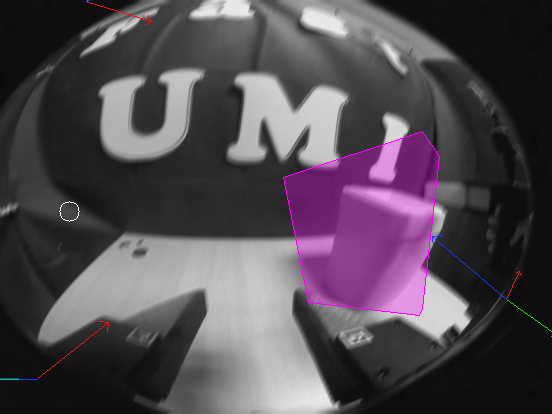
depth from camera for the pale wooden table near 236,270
About 19.9 inches.
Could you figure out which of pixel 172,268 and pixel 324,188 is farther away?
Pixel 324,188.
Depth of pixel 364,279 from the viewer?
About 12.2 inches.
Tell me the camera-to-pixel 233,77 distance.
About 15.7 inches.
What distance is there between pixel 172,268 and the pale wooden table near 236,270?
About 7.6 inches.
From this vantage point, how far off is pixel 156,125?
About 15.6 inches.
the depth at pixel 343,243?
About 15.8 inches.
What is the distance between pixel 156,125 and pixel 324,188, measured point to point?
About 22.1 inches.
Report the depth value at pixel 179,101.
About 15.2 inches.
